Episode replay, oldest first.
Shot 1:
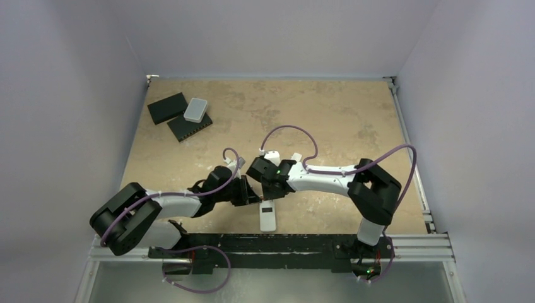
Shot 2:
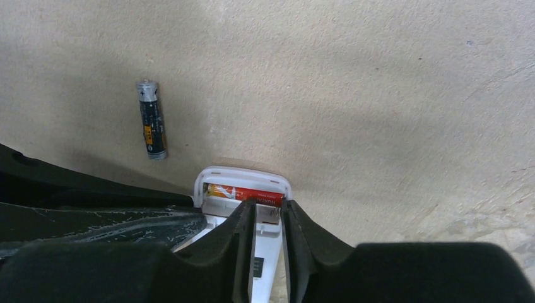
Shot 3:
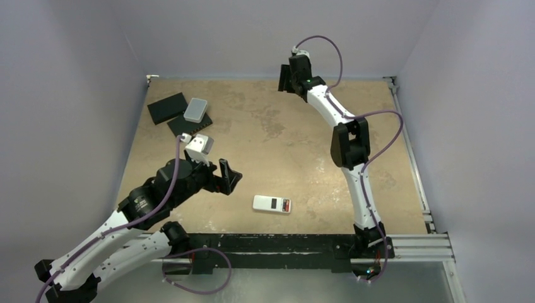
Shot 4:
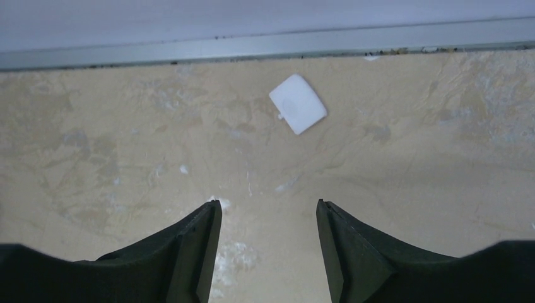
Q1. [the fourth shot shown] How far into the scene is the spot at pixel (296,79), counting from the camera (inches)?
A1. 9.8

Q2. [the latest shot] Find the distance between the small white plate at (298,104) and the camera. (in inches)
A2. 9.8

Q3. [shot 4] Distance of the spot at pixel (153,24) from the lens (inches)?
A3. 11.0

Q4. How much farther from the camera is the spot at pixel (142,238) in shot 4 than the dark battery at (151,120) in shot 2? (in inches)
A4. 4.9

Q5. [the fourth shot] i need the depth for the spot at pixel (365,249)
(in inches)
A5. 3.0

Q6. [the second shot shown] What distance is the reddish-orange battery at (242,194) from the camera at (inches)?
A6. 6.1

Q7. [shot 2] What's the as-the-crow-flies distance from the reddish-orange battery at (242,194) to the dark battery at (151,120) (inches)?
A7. 2.4

